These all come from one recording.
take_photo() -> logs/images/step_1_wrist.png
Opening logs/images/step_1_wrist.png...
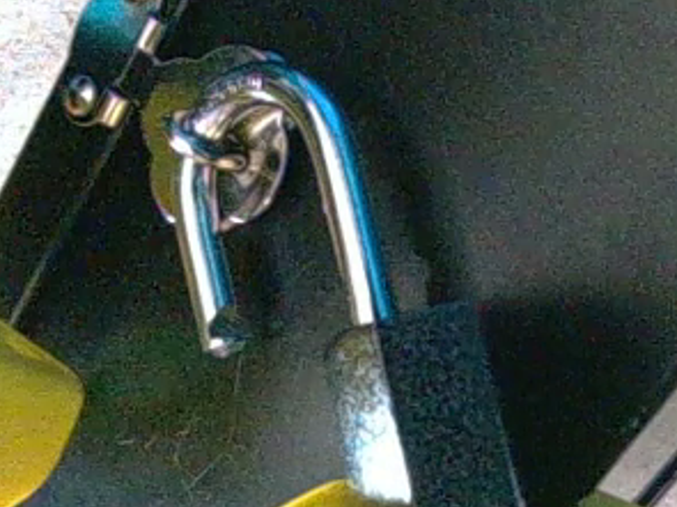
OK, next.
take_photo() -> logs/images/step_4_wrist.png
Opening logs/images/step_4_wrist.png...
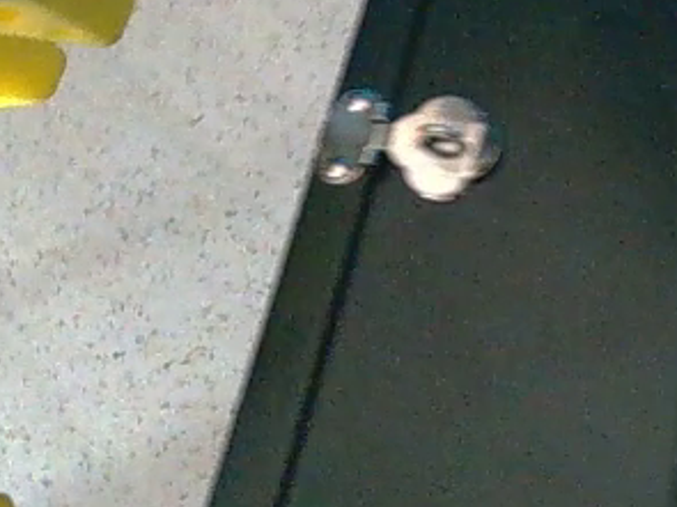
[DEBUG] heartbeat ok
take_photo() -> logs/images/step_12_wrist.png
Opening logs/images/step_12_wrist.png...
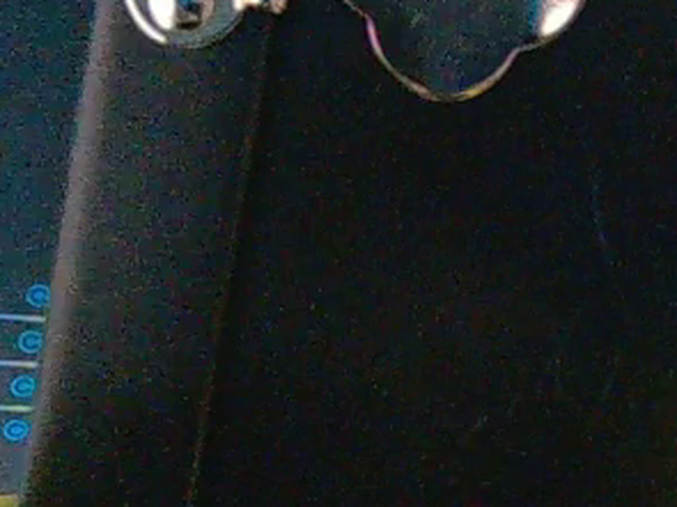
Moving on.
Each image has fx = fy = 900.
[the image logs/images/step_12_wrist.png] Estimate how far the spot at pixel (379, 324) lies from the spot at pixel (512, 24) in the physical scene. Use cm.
2.8 centimeters
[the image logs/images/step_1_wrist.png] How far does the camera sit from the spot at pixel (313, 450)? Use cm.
10.9 centimeters
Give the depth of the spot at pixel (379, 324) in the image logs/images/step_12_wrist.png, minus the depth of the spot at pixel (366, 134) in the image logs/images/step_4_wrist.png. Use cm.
-11.3 centimeters
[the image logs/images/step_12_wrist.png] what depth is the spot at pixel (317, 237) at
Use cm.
7.8 centimeters
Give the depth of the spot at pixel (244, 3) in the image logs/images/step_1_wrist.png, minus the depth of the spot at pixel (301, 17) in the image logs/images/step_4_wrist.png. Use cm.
-33.8 centimeters
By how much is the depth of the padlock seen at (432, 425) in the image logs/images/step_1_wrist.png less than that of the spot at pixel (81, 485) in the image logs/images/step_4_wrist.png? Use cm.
32.9 centimeters
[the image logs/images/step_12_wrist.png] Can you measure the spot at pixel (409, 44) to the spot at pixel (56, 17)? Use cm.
58.1 centimeters
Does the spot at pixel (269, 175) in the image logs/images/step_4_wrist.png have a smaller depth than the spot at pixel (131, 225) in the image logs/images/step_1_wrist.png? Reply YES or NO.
NO
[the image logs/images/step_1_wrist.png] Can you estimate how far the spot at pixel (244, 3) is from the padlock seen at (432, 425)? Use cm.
6.8 centimeters
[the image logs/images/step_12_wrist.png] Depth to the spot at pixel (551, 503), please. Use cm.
8.0 centimeters
